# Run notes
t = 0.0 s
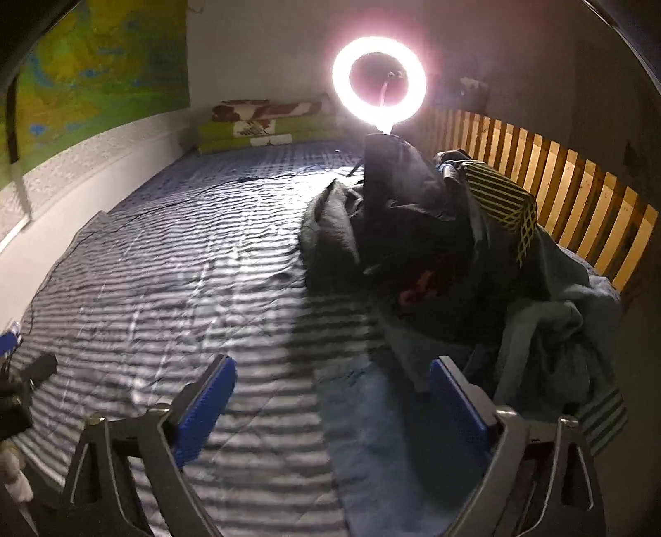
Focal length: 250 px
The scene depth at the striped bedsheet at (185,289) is 41 cm.
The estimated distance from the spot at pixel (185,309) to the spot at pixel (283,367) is 21 cm.
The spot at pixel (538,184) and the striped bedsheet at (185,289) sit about 78 cm from each other.
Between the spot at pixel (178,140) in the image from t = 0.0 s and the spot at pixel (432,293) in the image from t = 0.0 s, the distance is 187 cm.
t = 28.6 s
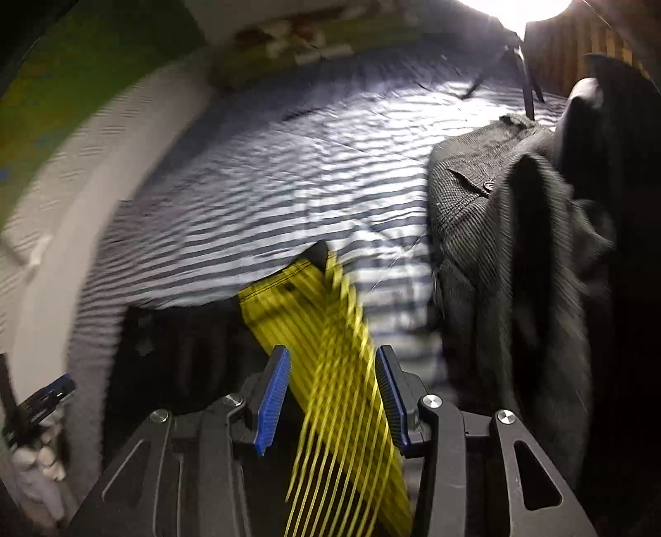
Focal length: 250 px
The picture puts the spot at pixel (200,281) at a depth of 36 cm.
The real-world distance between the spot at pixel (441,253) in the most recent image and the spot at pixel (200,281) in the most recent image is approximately 33 cm.
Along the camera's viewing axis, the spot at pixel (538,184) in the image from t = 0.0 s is 41 cm out.
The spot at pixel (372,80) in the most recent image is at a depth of 50 cm.
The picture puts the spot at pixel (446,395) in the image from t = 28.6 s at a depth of 18 cm.
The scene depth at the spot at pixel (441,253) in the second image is 22 cm.
